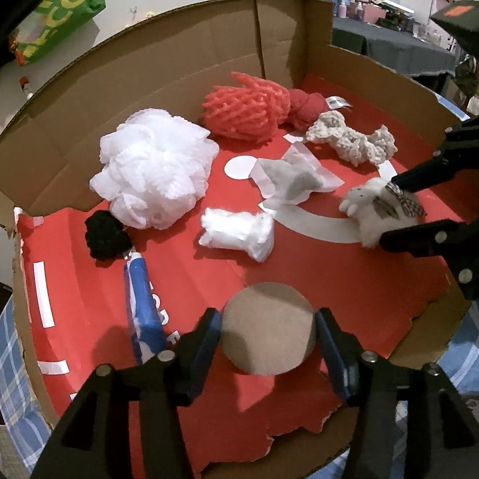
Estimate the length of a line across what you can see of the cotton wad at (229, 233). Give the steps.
Real size ≈ 4.1 cm
Edges: (205, 231), (273, 238)
Size in pixels = sqrt((273 - 205)^2 + (238 - 231)^2) = 68 px
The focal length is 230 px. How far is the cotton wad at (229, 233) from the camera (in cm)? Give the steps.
Depth = focal length * real size / size in pixels = 230 * 4.1 / 68 = 13.9 cm
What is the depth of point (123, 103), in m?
0.127
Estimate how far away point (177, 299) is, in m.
0.140
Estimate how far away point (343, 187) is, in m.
0.168
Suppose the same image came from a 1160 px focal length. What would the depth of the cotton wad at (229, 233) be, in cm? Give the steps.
Depth = focal length * real size / size in pixels = 1160 * 4.1 / 68 = 69.9 cm
